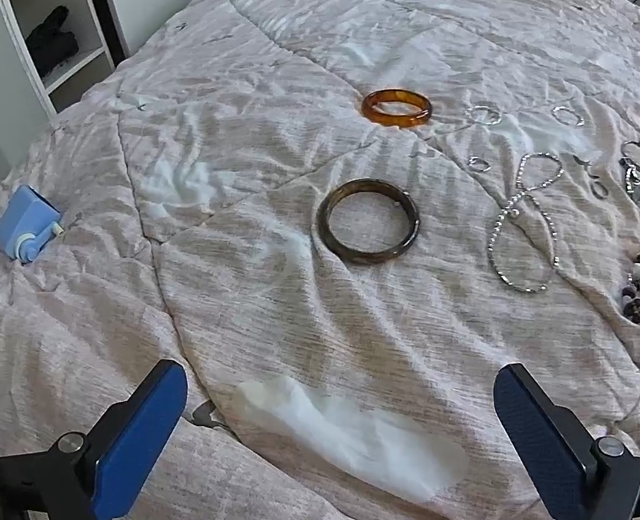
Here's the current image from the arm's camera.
**How far back from the lens is pixel [433, 365]? A rough figure will do.**
216 mm

**What's the depth to pixel [588, 138]? A rough figure will do.**
319 mm

**Farther one, pixel [313, 398] or pixel [448, 470]?**
pixel [313, 398]

**Estimate the distance that separates pixel [433, 365] and pixel [448, 470]. A rough figure will do.**
66 mm

